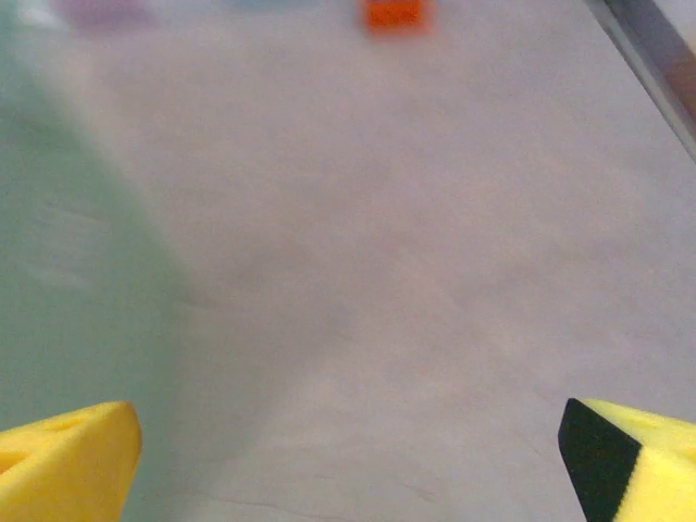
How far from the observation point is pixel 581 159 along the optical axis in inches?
13.07

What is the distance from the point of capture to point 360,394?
25.5cm

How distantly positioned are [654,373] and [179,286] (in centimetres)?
31.0

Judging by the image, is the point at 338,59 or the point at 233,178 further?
the point at 338,59

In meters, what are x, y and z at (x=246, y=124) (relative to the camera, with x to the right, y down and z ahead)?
(-0.084, -0.120, 0.370)

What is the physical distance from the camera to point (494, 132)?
1.148 ft

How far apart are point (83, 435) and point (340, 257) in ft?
0.775

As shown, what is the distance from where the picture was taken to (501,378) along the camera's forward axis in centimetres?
25.9

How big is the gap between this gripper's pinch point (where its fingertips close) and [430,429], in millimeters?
170

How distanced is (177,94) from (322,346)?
28.0 cm

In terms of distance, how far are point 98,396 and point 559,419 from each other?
0.282 meters

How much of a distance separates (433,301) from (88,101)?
0.365m

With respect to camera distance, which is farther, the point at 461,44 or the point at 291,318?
the point at 461,44

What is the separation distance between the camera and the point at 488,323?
0.903 ft

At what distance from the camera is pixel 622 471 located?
0.074 metres

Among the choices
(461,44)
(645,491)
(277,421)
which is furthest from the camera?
(461,44)

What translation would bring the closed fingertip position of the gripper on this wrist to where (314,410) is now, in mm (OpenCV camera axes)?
(-18, 53, 160)

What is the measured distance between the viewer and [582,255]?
11.57 inches

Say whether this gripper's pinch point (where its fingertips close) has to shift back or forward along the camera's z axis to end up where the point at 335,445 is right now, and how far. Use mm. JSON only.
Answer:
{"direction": "forward", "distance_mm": 150}

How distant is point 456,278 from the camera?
0.956 ft

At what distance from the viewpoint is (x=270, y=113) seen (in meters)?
0.375

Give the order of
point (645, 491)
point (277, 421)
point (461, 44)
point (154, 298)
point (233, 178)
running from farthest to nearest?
point (461, 44)
point (233, 178)
point (154, 298)
point (277, 421)
point (645, 491)

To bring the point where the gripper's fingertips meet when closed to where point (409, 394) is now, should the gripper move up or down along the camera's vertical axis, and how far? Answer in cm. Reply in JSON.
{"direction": "down", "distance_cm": 4.3}

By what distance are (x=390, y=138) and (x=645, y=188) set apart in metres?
0.196

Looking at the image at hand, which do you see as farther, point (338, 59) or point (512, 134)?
point (338, 59)

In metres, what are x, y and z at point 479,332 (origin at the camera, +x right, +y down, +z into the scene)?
(0.087, 0.045, 0.273)

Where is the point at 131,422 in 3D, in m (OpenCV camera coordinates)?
(-0.046, 0.034, 0.091)
